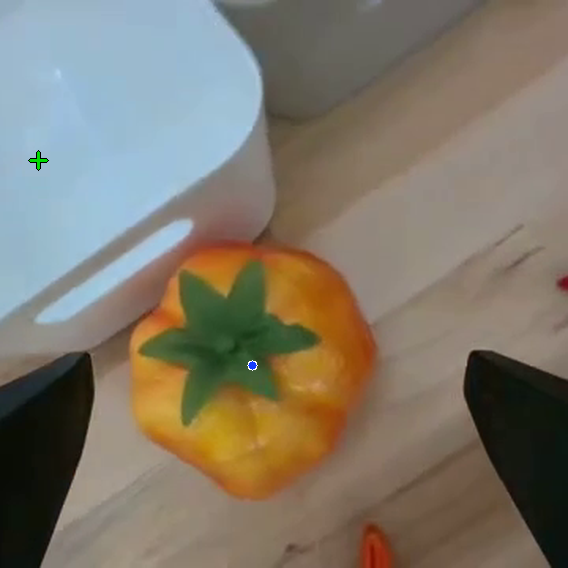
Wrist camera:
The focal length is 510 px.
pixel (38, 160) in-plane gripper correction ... Left by 10.4 cm / up by 3.0 cm
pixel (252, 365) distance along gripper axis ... 2.8 cm
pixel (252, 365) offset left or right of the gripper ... Left by 0.4 cm
